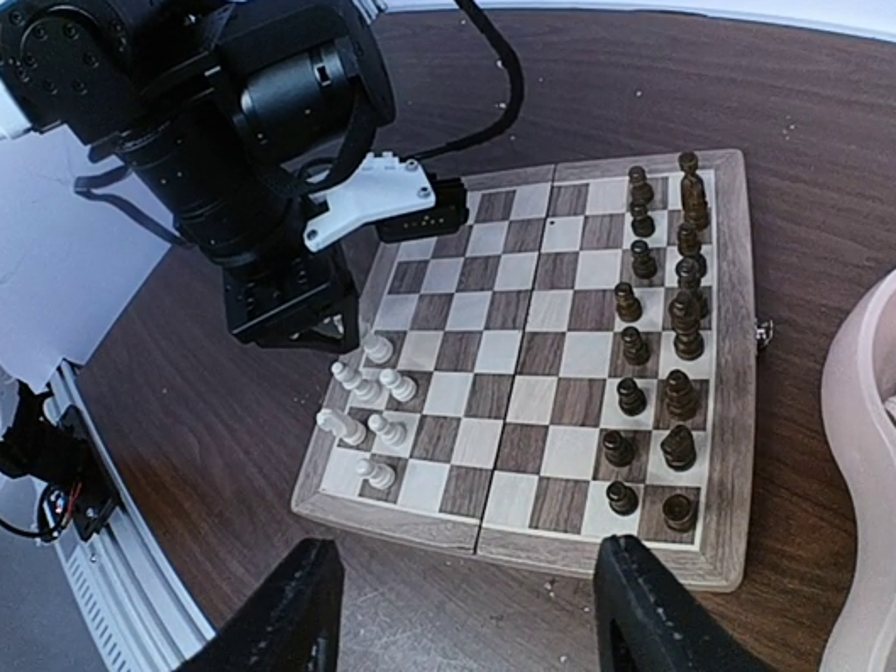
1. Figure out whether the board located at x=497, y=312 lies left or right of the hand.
right
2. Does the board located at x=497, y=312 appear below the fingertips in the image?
no
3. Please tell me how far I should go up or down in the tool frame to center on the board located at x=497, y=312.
down by 0.097 m
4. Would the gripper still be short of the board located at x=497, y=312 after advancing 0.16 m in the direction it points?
yes
